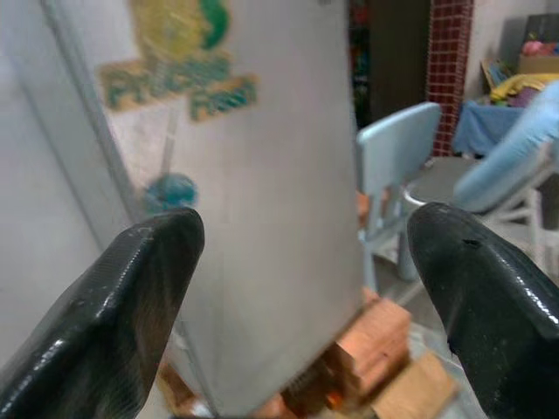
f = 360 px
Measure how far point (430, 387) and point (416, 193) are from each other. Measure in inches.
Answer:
20.0 inches
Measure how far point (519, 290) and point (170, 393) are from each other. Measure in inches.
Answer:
41.1 inches
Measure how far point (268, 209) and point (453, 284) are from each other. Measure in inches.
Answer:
20.8 inches
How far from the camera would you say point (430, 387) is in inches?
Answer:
35.1 inches
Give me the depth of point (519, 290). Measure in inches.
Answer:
2.5 inches
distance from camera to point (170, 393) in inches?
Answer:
36.6 inches
